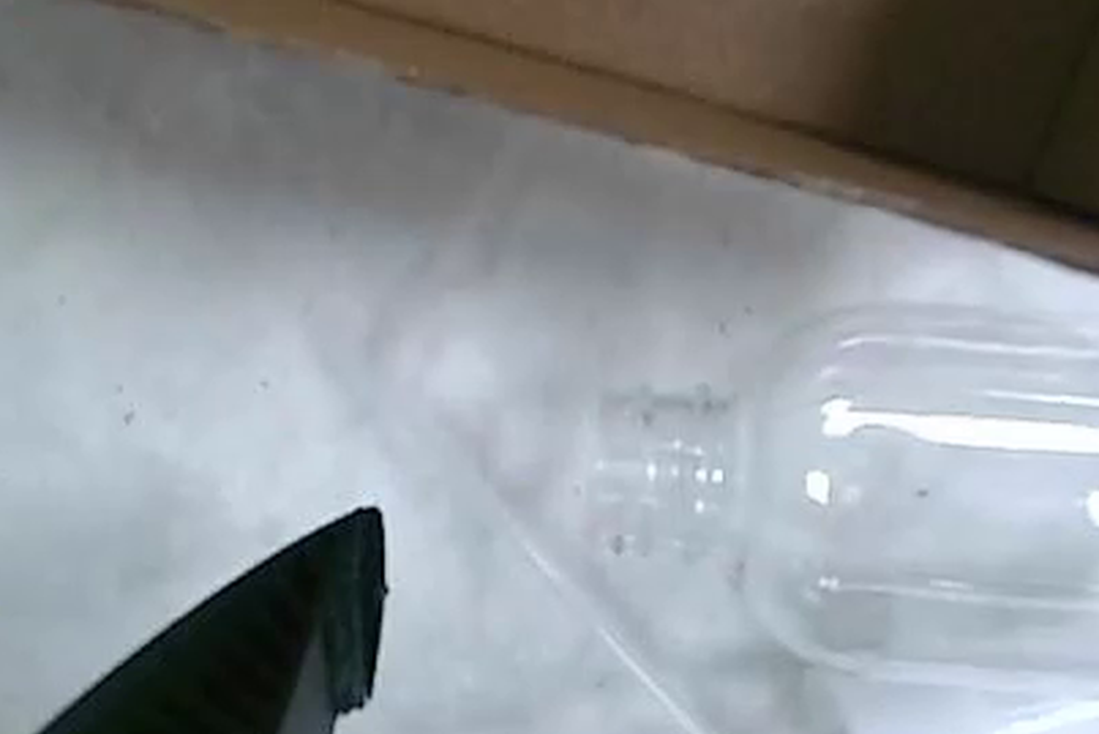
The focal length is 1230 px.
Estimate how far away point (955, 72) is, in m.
0.146
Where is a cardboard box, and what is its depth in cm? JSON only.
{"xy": [1010, 4], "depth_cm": 14.5}
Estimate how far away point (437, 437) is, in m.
0.162
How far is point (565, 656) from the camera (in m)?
0.168
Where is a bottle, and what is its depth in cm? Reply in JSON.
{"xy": [955, 495], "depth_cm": 15.9}
